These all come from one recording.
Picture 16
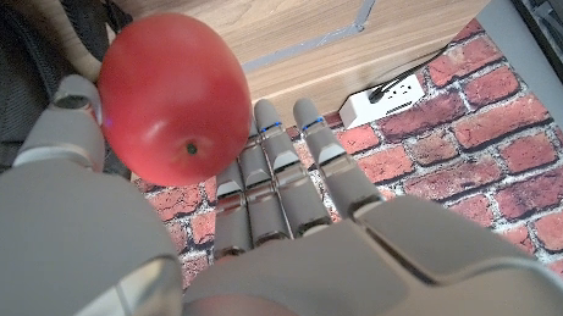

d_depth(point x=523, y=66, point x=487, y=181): 38.8 inches
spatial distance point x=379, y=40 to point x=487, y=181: 14.1 inches
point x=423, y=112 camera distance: 25.6 inches
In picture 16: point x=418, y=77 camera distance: 25.7 inches
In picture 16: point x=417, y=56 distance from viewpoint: 21.0 inches
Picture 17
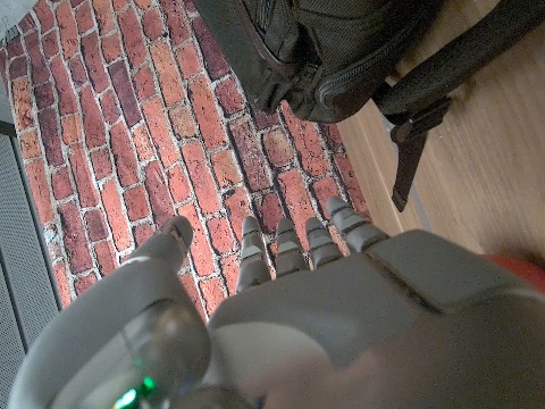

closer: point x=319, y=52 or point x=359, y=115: point x=319, y=52
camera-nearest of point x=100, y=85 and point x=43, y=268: point x=100, y=85
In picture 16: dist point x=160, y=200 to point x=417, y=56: 21.6 inches
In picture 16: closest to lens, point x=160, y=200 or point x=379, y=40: point x=379, y=40
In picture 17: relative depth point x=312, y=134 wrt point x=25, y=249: -22.7 inches
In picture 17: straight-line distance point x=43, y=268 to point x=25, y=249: 4.8 inches
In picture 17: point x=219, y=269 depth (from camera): 24.1 inches
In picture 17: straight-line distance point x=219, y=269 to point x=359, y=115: 17.0 inches
